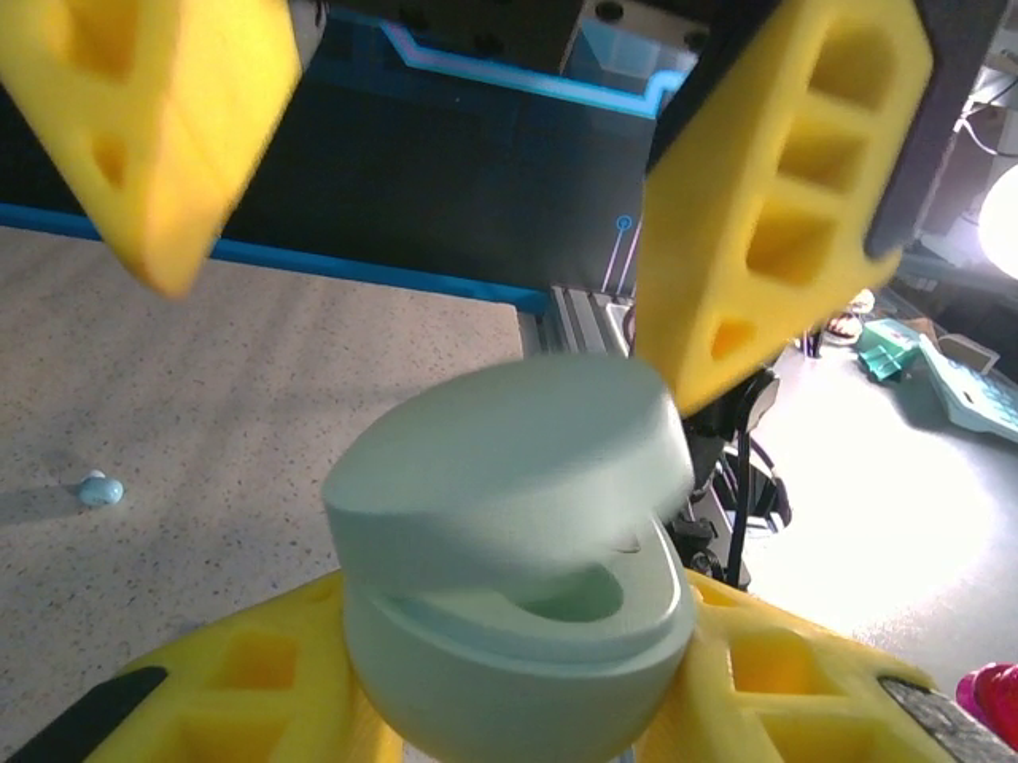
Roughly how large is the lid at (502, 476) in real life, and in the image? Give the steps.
Real size ≈ 4.0 cm
Edge pixels: (329, 520), (682, 432)
Size in pixels = √((682 − 329)² + (520 − 432)²) = 364 px
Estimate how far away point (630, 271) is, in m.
0.705
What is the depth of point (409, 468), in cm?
6.7
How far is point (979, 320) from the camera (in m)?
1.080
